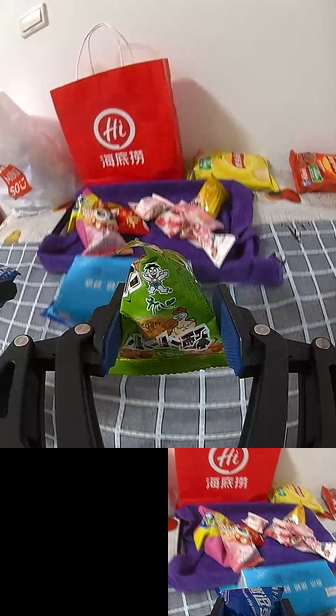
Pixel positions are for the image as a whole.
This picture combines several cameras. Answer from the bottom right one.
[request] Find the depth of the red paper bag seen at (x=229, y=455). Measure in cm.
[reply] About 31.8 cm
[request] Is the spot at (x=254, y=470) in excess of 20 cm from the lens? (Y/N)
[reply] Y
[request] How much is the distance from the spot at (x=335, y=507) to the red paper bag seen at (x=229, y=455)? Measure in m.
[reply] About 0.408 m
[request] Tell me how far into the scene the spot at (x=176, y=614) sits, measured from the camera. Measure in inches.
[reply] About 8.1 in
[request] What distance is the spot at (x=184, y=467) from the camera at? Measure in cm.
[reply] About 30.6 cm
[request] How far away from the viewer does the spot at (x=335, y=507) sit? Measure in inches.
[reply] About 20.6 in
